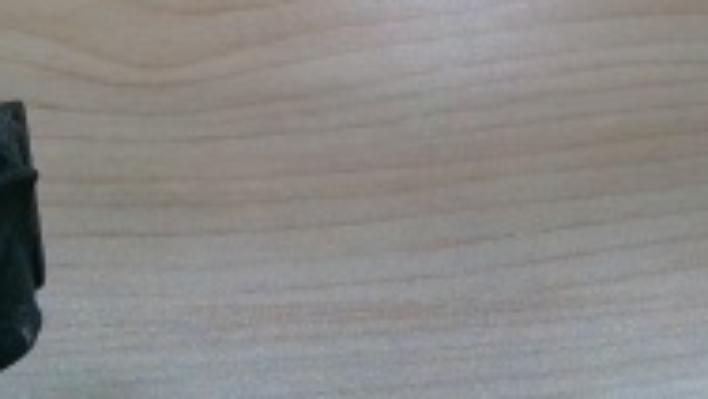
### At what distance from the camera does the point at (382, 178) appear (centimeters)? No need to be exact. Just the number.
14

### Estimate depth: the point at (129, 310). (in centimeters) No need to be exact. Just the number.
12

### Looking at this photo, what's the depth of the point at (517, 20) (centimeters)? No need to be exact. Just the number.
16

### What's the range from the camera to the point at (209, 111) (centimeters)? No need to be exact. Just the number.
14

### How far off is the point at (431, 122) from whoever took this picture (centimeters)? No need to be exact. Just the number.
15

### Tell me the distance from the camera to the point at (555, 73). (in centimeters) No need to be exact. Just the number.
16

